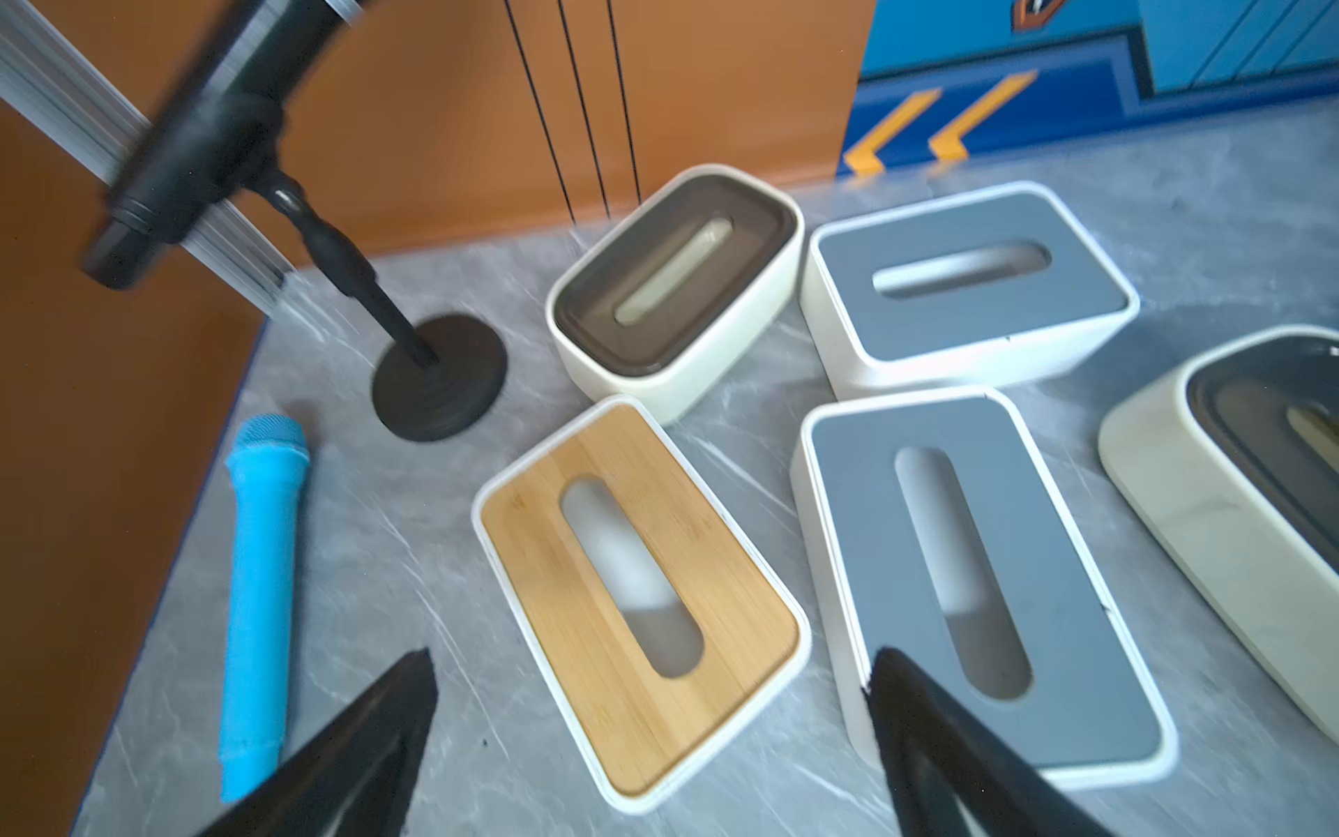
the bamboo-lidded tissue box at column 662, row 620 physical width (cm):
13
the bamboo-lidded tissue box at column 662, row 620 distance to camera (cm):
25
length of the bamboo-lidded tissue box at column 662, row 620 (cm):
19
